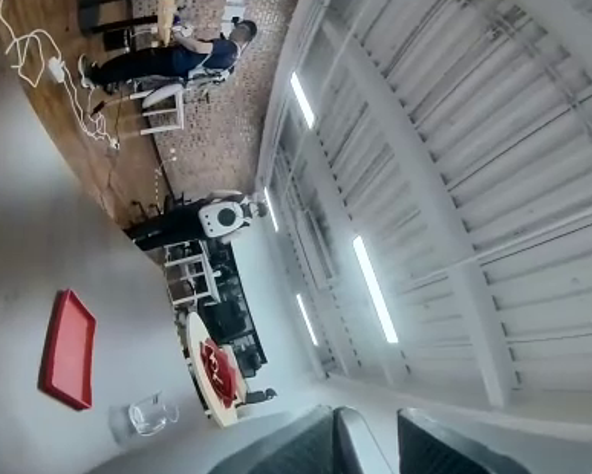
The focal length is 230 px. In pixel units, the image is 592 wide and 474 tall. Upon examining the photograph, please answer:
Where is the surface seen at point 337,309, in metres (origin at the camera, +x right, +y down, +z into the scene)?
(0.896, 1.644, 5.070)

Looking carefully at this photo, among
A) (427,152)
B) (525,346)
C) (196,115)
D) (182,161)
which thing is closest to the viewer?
(525,346)

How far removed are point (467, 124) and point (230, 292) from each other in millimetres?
6076

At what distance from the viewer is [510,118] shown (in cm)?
132.5

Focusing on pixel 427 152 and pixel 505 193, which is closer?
pixel 505 193

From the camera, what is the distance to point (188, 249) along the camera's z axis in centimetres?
612.0

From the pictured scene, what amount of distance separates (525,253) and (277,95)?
5007mm

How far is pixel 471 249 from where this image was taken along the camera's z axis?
176.7 centimetres

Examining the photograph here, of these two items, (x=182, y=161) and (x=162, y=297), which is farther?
(x=182, y=161)

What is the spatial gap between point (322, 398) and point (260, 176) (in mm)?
5511

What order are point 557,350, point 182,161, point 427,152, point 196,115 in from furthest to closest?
1. point 182,161
2. point 196,115
3. point 427,152
4. point 557,350

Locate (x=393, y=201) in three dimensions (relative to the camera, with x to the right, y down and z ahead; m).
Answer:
(1.218, -0.501, 2.837)

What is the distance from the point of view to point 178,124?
457.3 cm

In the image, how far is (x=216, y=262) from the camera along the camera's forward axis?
6.557m

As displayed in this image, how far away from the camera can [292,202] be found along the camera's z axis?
5.418 meters

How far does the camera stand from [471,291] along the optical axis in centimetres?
157.0

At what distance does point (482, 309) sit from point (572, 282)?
0.802 m

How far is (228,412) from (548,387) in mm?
2833

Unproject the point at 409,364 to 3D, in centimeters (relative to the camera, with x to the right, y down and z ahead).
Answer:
(166.8, 194.2, 288.8)

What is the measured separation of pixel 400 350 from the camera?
3.030m

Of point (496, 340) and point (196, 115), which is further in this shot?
point (196, 115)

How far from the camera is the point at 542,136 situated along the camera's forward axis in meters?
1.099

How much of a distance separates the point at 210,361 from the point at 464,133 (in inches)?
113.09
